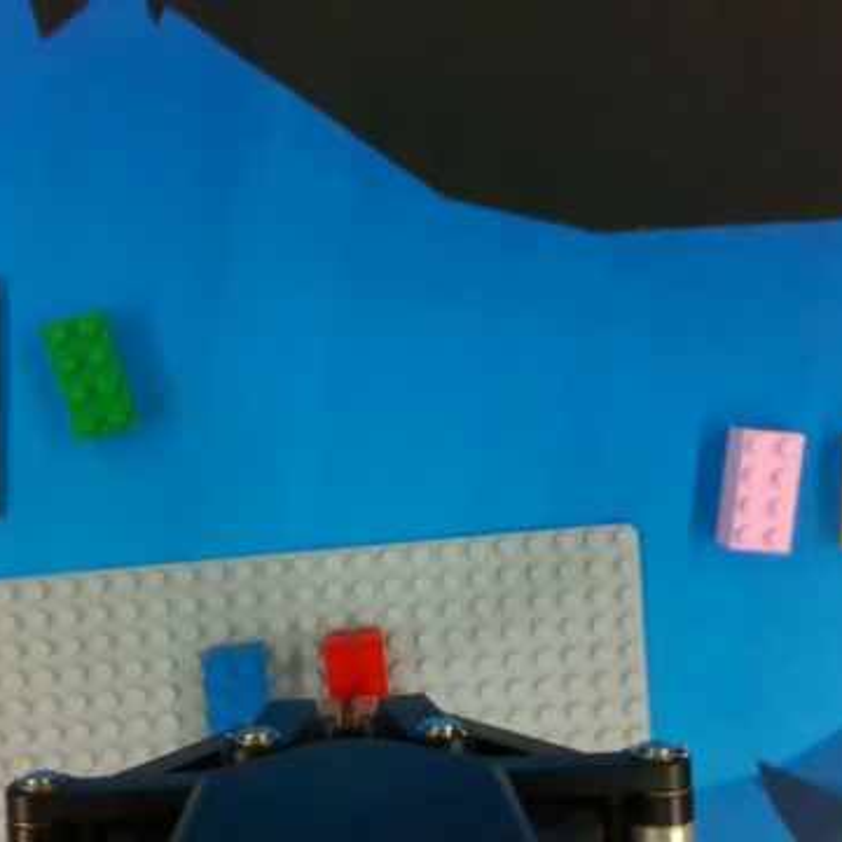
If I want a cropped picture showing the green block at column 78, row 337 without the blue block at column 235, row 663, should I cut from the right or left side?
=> Right.
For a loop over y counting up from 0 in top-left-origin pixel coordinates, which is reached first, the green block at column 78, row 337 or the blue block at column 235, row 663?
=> The green block.
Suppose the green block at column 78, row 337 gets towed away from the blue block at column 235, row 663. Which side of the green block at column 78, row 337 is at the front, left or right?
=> Left.
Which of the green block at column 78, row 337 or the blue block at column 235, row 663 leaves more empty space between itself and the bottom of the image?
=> The green block.
